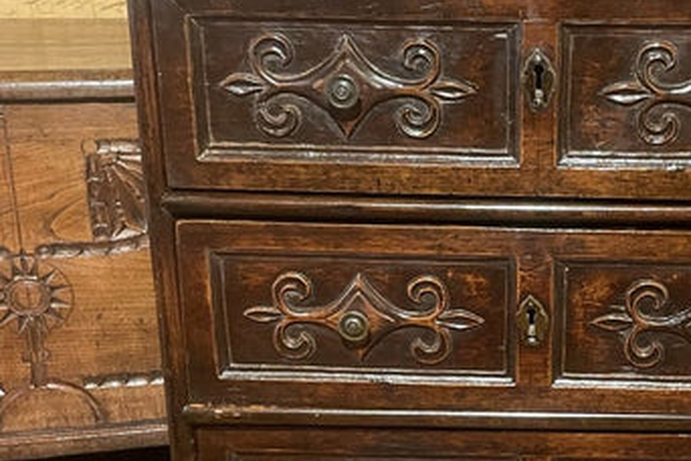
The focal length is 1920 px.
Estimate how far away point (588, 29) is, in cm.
177.3
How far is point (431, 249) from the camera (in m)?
1.849
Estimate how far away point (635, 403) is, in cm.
190.3
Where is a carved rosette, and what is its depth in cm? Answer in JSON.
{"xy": [344, 87], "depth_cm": 177.7}
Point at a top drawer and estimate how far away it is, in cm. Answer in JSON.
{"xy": [540, 87], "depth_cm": 178.3}
